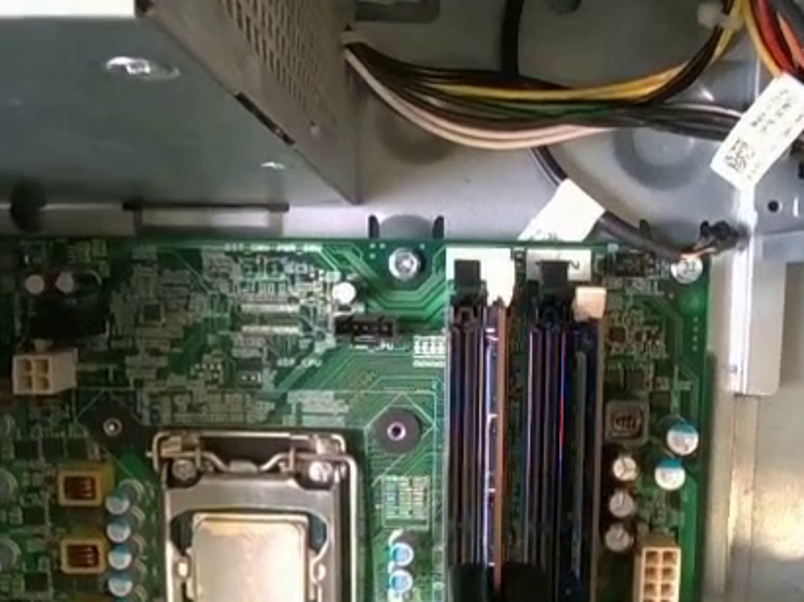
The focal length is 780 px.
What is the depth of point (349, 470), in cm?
20.2
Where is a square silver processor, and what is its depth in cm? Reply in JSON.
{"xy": [249, 558], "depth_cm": 20.2}
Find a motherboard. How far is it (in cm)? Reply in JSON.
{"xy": [114, 473], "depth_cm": 20.4}
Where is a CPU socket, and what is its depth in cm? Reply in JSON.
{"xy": [263, 522], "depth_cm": 20.1}
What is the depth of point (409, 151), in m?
0.204
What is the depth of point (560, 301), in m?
0.186
